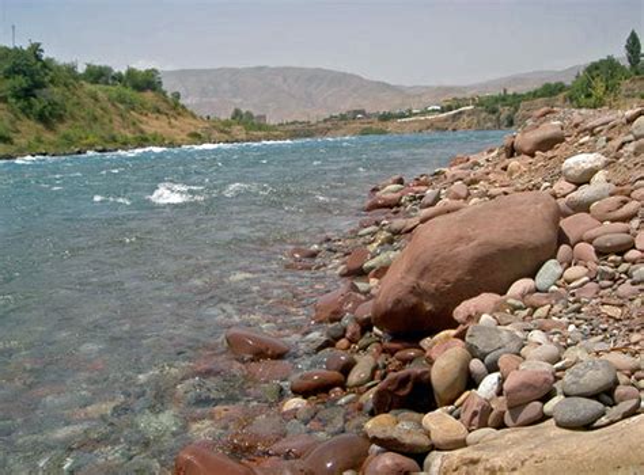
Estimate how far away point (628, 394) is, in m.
3.662
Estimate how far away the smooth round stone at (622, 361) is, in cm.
397.0
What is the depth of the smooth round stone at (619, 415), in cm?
349.8
